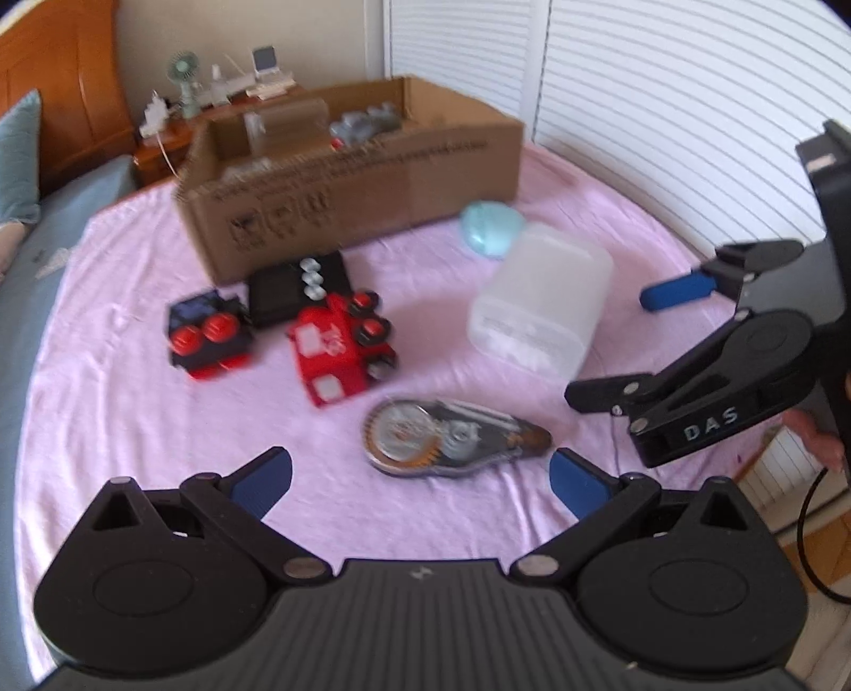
Determine the physical width of the red toy train at [344, 351]. Use a full sentence.
=> To grasp the red toy train at [344, 351], the gripper must open about 4.8 cm.
